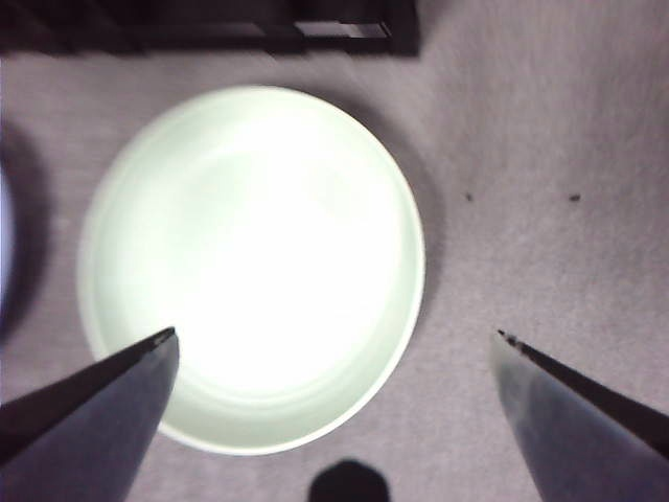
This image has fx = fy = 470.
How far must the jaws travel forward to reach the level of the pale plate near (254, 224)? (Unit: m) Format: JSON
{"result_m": 0.159}

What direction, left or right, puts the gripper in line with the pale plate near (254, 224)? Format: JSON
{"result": "left"}

